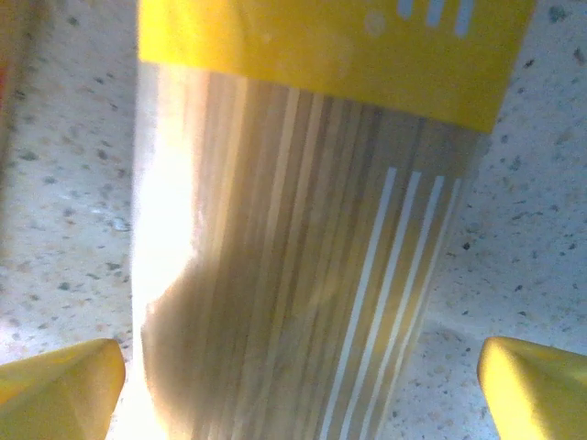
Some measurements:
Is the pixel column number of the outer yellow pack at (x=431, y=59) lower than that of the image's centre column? No
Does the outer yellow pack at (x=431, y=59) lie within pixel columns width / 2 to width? Yes
